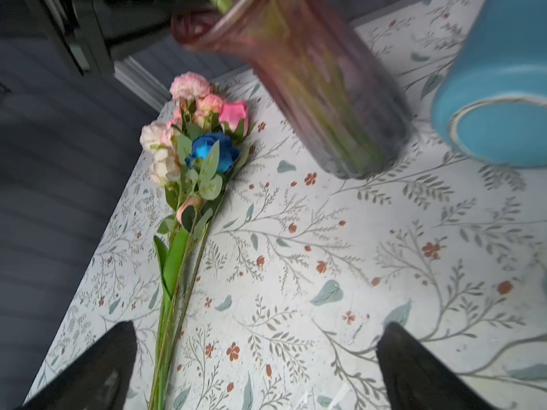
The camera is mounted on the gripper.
If the pale rose at (189, 87) were knocked straight sideways toward the closer of the photo's left and right edges, which edge would it head for, left or right?
Answer:
left
If the two objects switched spots, which would shift left in the camera's view, the dark blue rose at (202, 144) or the vase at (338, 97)?
Answer:
the vase
If a vertical crop line were drawn between the vase and the dark blue rose at (202, 144), which side, left or right, should you keep to retain the vase?
Answer:
right
A robot ignoring depth compares the image sizes of the dark blue rose at (202, 144) and the vase. Would it overestimate or underestimate the true size of the dark blue rose at (202, 144) relative to the vase?
Answer:
underestimate
A rangefinder aimed at the vase accidentally measured the pale rose at (189, 87) instead. Is the resulting reading for the vase too high or too low?
Answer:
too high
